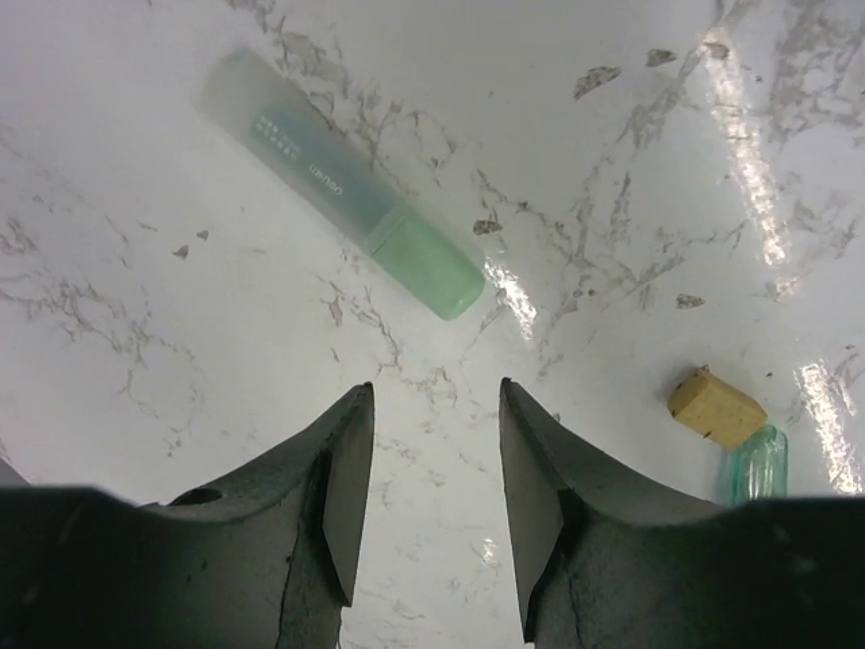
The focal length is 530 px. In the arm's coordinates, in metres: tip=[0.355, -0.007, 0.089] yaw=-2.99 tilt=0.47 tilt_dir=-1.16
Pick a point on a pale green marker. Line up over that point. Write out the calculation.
Pale green marker: at (248, 98)
Going straight down, the gripper lands at: (456, 308)
Error right in the image ≈ -0.076 m
Error up in the image ≈ 0.075 m
Image right, in the arm's axes = (cos(yaw), sin(yaw)) = (cos(-2.99), sin(-2.99)) = (-0.989, -0.151)
Image up, in the arm's axes = (-sin(yaw), cos(yaw)) = (0.151, -0.989)
Move = error right × image right + error up × image up = -0.076 × (-0.989, -0.151) + 0.075 × (0.151, -0.989) = (0.086, -0.063) m
New position = tip + move = (0.355, -0.007) + (0.086, -0.063) = (0.441, -0.070) m
Distance to move = √(0.086² + (-0.063)²) = 0.107 m
Lined up before the move (within 0.02 m)? 0.107 ≥ 0.02, so no
